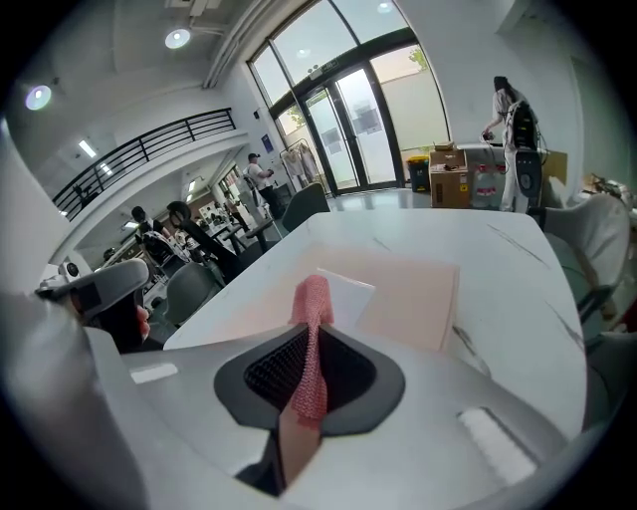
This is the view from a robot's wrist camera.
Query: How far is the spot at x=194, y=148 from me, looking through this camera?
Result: 2.52 metres or so.
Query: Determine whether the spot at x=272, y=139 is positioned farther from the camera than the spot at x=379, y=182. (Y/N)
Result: Y
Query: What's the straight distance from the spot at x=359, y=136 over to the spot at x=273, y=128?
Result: Looks like 2.10 metres.
